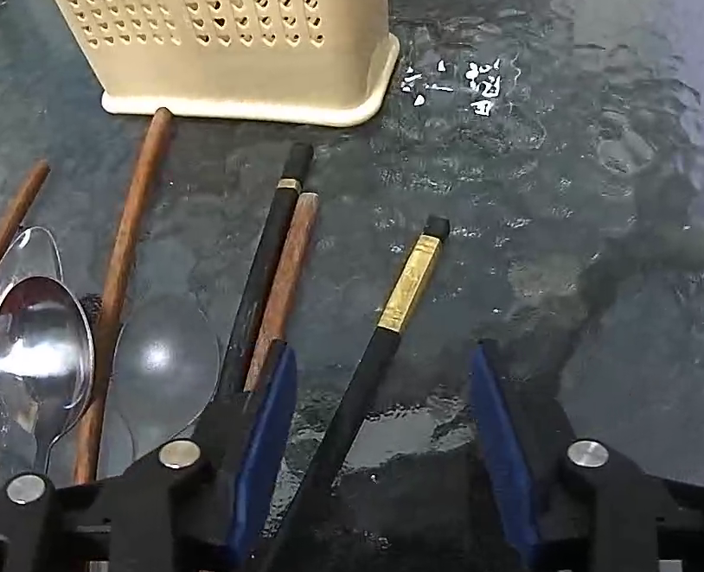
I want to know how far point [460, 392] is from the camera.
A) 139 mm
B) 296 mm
A)
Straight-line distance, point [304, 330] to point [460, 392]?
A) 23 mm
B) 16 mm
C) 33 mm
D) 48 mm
D)
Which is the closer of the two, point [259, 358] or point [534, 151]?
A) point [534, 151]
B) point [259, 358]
B)
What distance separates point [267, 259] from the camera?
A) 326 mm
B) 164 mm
B)
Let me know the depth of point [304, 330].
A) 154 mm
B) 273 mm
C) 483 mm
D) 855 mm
A)
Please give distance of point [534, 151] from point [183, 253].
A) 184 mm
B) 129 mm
B)
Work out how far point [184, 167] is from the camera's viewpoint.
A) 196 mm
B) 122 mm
A)
